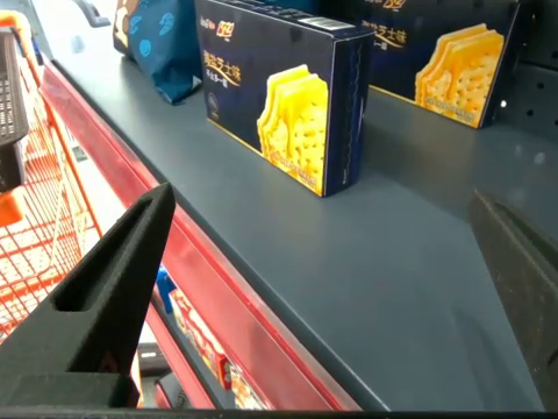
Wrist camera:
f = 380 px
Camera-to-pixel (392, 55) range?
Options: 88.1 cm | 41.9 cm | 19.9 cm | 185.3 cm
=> 41.9 cm
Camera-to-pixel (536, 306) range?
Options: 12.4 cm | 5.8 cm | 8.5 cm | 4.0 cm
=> 8.5 cm
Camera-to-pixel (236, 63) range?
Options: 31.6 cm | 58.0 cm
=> 31.6 cm
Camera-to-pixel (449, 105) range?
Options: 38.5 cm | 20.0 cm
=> 38.5 cm
